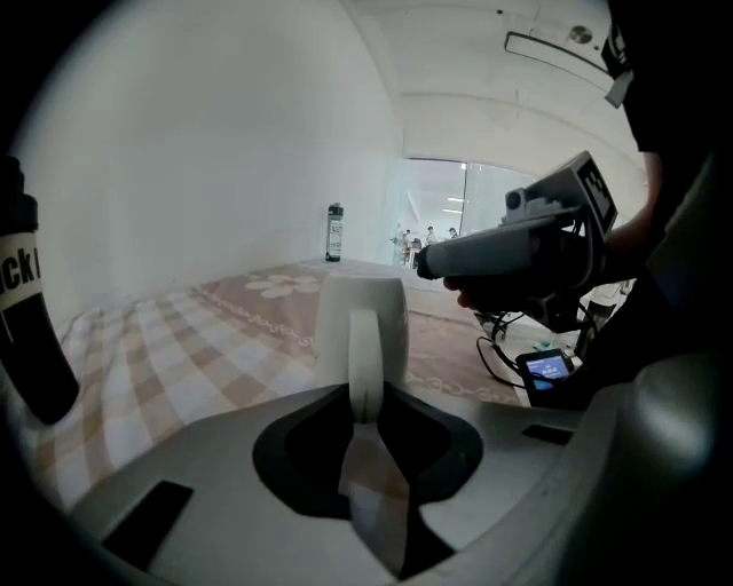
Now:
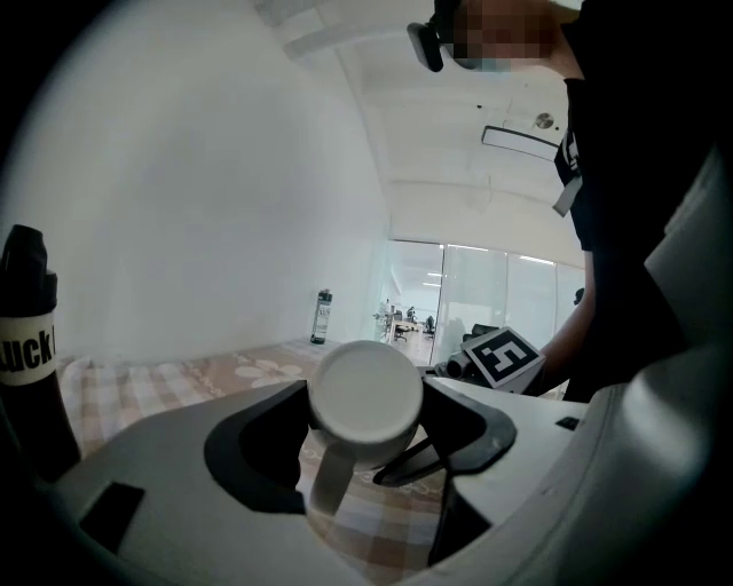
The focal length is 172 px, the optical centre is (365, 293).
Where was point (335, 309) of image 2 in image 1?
[348, 227]
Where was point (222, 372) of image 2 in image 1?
[231, 288]
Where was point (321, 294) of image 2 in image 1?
[331, 208]
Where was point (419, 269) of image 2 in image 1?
[439, 194]
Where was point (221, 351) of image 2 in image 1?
[232, 274]
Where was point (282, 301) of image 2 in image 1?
[290, 219]
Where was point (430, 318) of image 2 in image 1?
hidden
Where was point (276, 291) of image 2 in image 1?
[282, 207]
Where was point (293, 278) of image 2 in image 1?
[299, 194]
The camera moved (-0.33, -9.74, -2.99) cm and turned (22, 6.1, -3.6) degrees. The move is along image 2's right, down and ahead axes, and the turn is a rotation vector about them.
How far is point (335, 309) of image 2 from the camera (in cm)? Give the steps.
Match in image 1: (348, 227)
Lens distortion: small
Corrected for the turn = (348, 227) rotated by (-22, -6.1, 3.6) degrees = (333, 294)
Shift in y = 294 - 309 = -15 px
Pixels from centre = 294 - 293 = 1 px
Depth = (focal length · move down - pixels from centre · move ahead) / shift = (172 · (-9.74) - 1 · (-2.99)) / (-15) = (-1675.28 - (-2.99)) / (-15) = -1672.29 / (-15) = 111.5 cm
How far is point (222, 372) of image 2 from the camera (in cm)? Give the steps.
Match in image 1: (231, 288)
Lens distortion: too large to triangulate
Depth ≈ 31.5 cm
